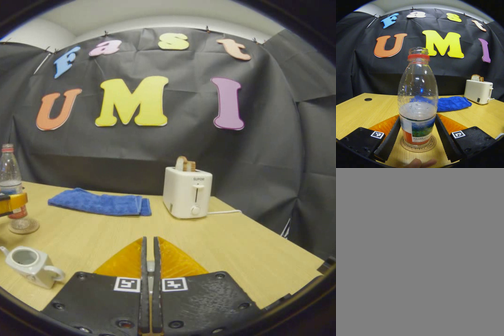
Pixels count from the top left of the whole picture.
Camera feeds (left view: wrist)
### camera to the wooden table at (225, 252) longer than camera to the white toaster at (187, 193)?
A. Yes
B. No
B

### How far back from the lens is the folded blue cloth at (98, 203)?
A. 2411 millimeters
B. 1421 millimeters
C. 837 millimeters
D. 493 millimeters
D

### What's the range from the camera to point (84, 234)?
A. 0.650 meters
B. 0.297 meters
B

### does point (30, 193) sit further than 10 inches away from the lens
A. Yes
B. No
A

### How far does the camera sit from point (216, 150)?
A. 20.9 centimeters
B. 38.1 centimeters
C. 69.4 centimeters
C

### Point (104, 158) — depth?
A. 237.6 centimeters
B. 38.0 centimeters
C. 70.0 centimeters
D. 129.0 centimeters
C

